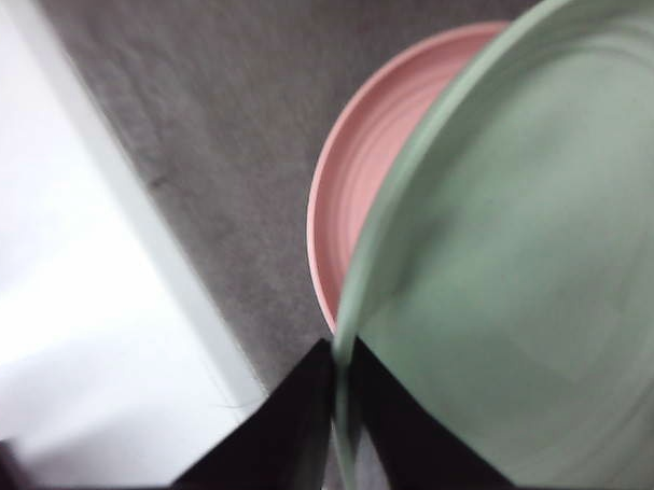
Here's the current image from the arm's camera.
Report the depth value at the spot at <502, 138>.
123 millimeters
Tell me how far into the scene the spot at <520, 322> sits, measured from the camera.
146 millimeters
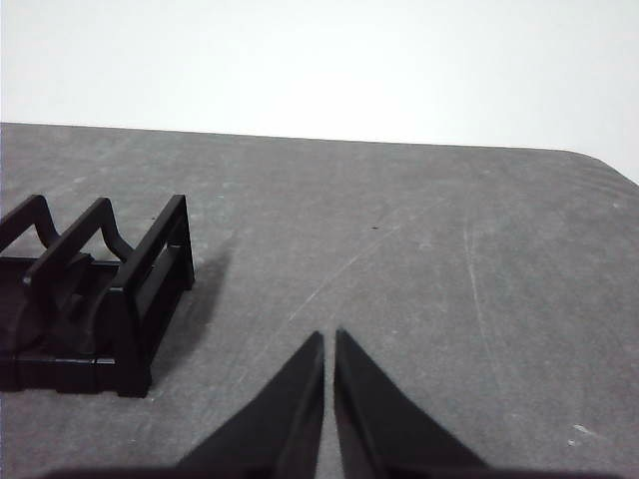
Report the depth value at the spot at <250, 180>.
559 millimeters
Tell me how far into the scene the spot at <431, 327> sits, measured from the camera.
336 millimeters
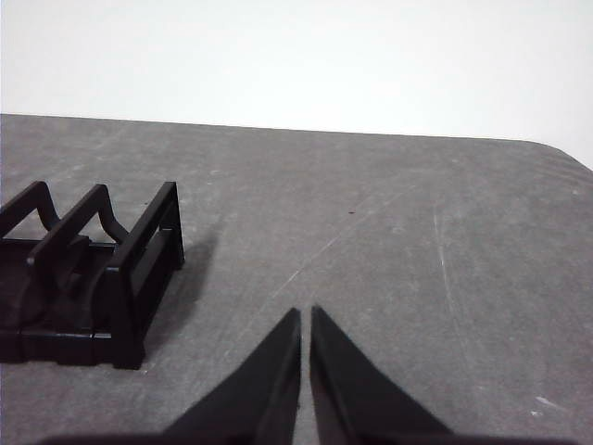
Report the depth value at the spot at <176, 174>.
529 millimeters
Tell me how far into the scene the spot at <210, 211> sits, measured from the camera.
451 millimeters
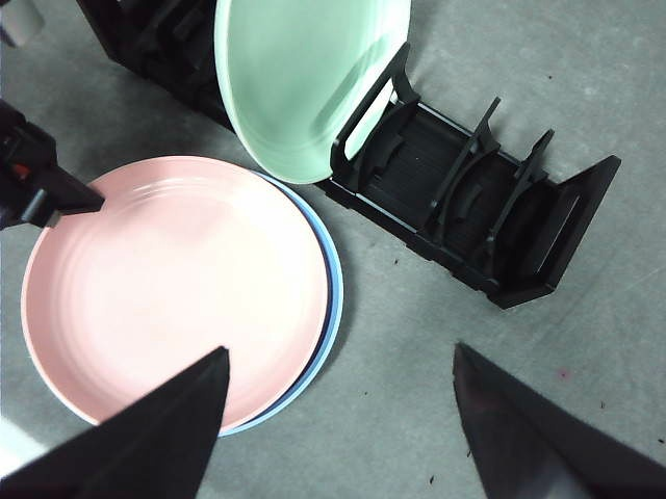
Report the depth value at the spot at <409, 150>.
410 millimeters
Tell me how far into the scene the spot at <281, 159> sits, measured from the camera.
337 millimeters
